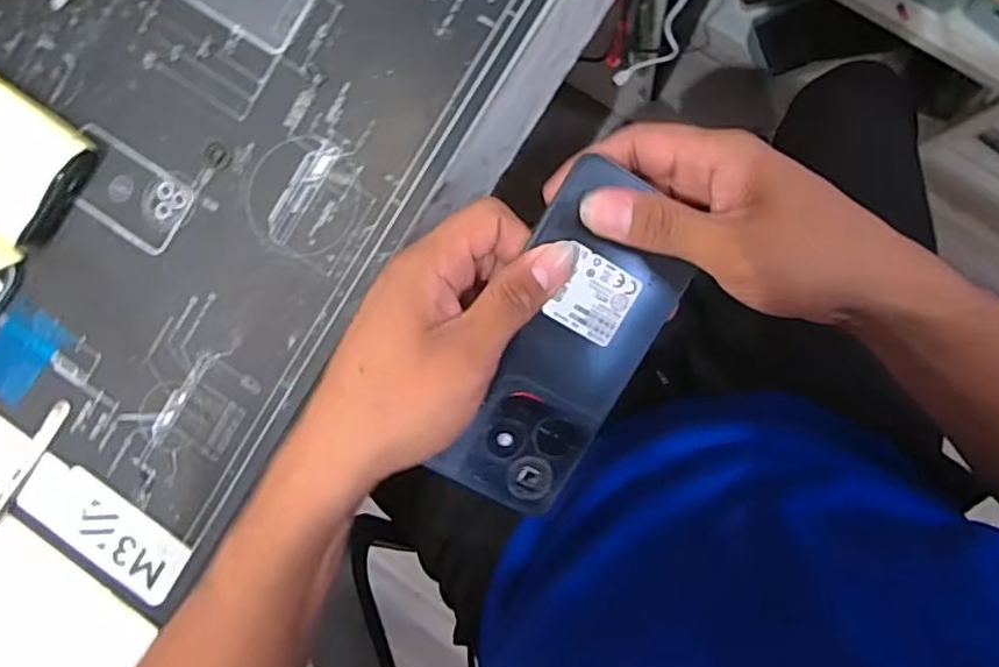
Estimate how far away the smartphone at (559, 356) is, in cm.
30.9
